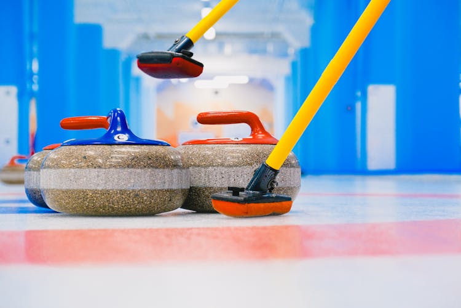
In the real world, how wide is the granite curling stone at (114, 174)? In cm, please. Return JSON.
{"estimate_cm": 28.0}
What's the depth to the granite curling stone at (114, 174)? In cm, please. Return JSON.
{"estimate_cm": 140.1}
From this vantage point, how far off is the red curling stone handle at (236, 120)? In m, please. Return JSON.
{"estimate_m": 1.581}
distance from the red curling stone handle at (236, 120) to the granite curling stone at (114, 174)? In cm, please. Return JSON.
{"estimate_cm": 31.0}
